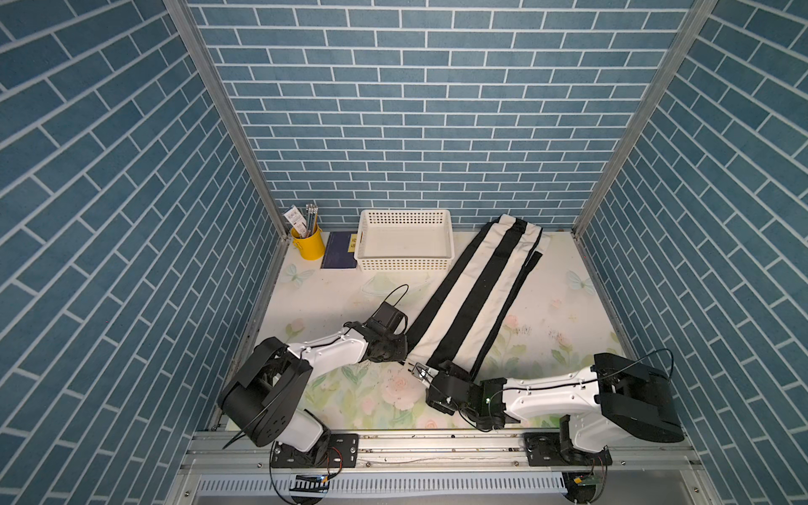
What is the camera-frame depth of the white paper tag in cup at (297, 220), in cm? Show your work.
Real span ≈ 10.3 cm
Opposite edges: (288, 208), (306, 232)
Span in pixels = √((306 - 288)² + (232 - 208)²) = 30 px
Focal length ≈ 310 px
Distance from the camera = focal length × real span / span in pixels = 310 × 10.3 / 30 = 106.4 cm
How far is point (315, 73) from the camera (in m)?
0.825
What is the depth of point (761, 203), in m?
0.603
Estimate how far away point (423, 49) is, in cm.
78.2
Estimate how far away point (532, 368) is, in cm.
87.6
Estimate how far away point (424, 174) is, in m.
1.075
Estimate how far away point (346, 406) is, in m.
0.822
